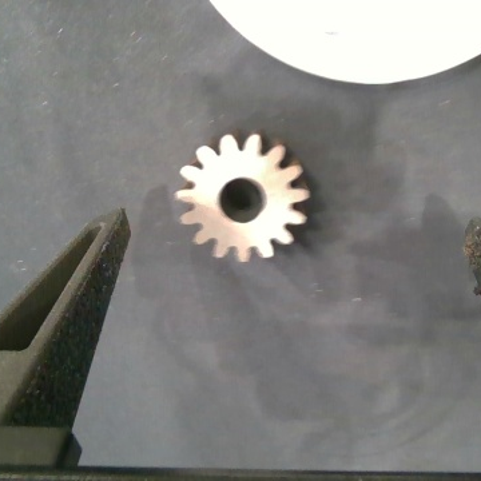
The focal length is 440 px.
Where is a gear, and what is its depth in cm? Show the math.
Pixel: (258, 193)
Edge pixels: (229, 135), (254, 249)
Size in the image = sqrt((254 - 229)^2 + (249 - 135)^2) = 117 px
True size: about 3.8 cm
Depth = focal length * true size / size in the image = 440 * 3.8 / 117 = 14.3 cm
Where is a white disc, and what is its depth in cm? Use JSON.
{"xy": [354, 40], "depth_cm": 13.8}
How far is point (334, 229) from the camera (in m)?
0.17
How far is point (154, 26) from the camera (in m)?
0.14
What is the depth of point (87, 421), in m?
0.20
